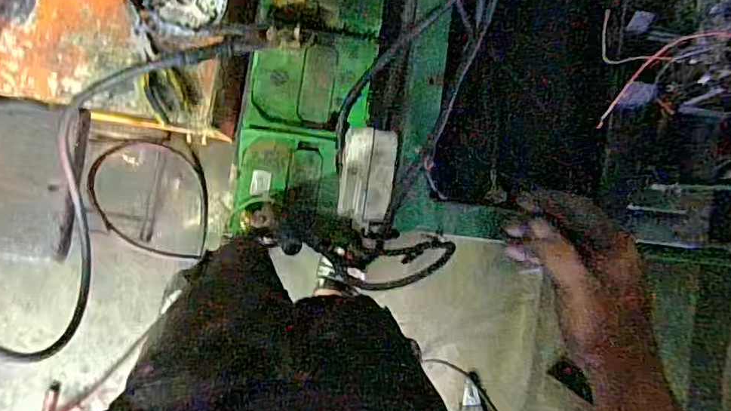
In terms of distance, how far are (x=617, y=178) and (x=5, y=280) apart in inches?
50.22

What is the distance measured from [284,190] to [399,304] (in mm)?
727

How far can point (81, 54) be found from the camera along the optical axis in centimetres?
76.5

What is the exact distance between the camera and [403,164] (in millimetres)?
560

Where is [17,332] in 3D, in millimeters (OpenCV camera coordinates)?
(-805, 292, 1215)

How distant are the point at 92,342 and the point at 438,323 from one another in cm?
84.8

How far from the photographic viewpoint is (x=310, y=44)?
69.3 cm

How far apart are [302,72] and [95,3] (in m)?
0.34

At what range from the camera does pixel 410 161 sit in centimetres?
55.8

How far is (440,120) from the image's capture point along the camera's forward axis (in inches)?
21.42

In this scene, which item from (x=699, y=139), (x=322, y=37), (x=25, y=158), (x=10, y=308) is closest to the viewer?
(x=699, y=139)

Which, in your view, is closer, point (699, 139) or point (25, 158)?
point (699, 139)

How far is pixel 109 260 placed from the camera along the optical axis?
1249 millimetres

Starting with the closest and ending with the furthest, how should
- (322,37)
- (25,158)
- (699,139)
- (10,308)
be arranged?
1. (699,139)
2. (322,37)
3. (25,158)
4. (10,308)

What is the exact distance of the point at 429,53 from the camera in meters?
0.55

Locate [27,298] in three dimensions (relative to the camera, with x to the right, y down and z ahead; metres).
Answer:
(-0.787, 0.214, 1.218)

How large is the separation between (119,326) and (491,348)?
1.02 meters

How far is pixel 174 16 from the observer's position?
0.75 meters

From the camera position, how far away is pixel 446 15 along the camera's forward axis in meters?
0.55

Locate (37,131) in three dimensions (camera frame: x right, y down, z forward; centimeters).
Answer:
(-49.2, -11.2, 76.9)

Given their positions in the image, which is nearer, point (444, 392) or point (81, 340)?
point (81, 340)

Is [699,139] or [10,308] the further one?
[10,308]

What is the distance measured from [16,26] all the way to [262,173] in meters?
0.43
